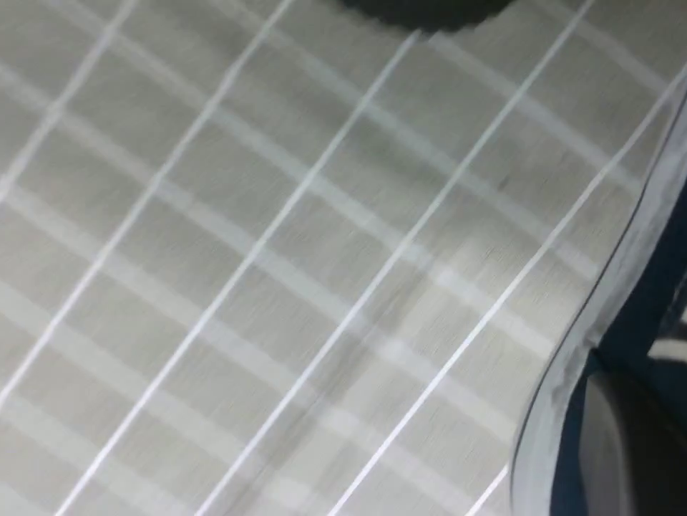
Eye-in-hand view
**Question:** Pixel (98, 434) or pixel (652, 430), farther from camera?
**Answer:** pixel (98, 434)

**Question:** Determine the distance from pixel (375, 170) to pixel (683, 388). Give it in centimeters. No need to be exact. Just the number.
**Answer:** 18

**Question:** Looking at this photo, what's the depth of pixel (429, 162), in centimeters? No need to be exact. Just the number.
**Answer:** 26

**Question:** How far from the camera would you say pixel (456, 66) is, in centimeters? No need to be exact. Just the number.
**Answer:** 26

**Question:** Pixel (683, 388) and pixel (375, 170): which of them is farther from the lens?
**Answer:** pixel (375, 170)

**Question:** Need depth of pixel (137, 385) from the camera. Give it in centimeters. No need to be exact. Just the number.
**Answer:** 27

